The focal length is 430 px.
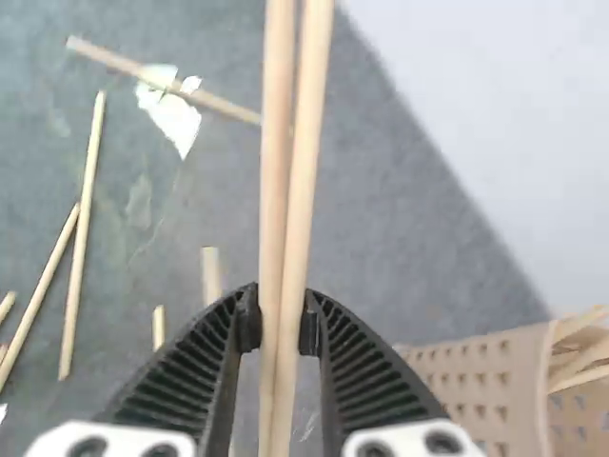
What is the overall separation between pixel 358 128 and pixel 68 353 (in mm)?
282

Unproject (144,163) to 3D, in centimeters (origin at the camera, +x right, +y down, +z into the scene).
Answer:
(-11.4, -4.4, 31.8)

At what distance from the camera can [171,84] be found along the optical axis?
343 mm

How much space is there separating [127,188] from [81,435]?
25.8 cm

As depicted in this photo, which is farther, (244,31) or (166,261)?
(244,31)

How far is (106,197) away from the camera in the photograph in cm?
30.2

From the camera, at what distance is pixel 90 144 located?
0.309 meters

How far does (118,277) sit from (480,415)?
0.232m

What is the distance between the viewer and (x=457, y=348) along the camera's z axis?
26.1cm

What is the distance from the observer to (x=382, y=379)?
0.091 m

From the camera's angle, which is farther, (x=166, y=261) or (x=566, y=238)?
(x=566, y=238)

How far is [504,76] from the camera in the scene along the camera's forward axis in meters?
0.320

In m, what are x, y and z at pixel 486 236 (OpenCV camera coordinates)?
(0.170, 0.012, 0.395)

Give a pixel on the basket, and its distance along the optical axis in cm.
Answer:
(476, 381), 23.3 cm

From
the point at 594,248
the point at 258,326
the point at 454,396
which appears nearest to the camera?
the point at 258,326

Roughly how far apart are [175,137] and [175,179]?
35mm

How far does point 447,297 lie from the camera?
364 millimetres

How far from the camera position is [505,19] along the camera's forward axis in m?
0.300
